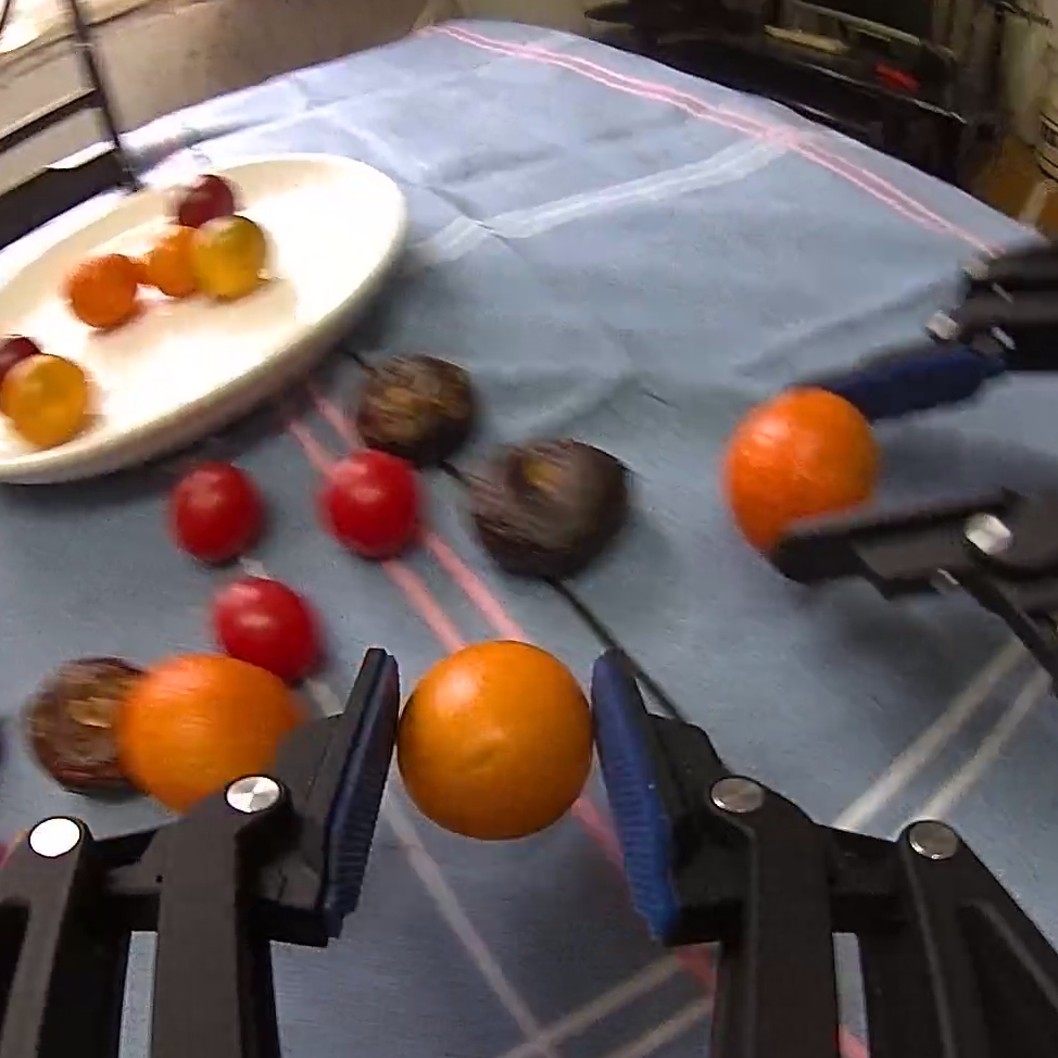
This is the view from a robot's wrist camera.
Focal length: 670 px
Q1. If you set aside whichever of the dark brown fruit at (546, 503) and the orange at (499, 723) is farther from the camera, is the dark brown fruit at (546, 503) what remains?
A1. No.

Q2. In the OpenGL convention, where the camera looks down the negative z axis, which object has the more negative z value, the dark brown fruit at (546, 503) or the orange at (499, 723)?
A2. The dark brown fruit.

